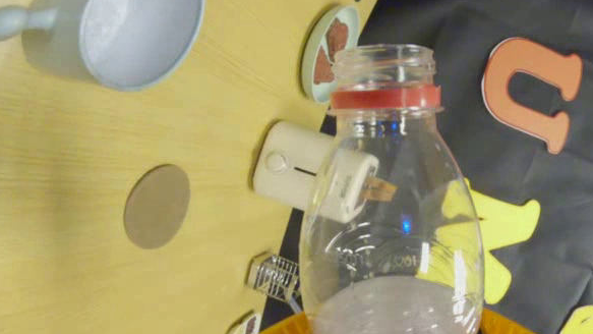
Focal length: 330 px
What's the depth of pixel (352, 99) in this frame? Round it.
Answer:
4 inches.
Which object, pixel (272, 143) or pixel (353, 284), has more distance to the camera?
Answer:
Pixel (272, 143).
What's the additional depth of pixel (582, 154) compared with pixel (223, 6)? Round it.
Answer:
13 inches.
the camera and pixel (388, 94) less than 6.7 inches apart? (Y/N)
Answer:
Y.
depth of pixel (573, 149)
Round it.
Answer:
28 inches.
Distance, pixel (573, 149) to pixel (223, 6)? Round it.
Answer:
37 inches.
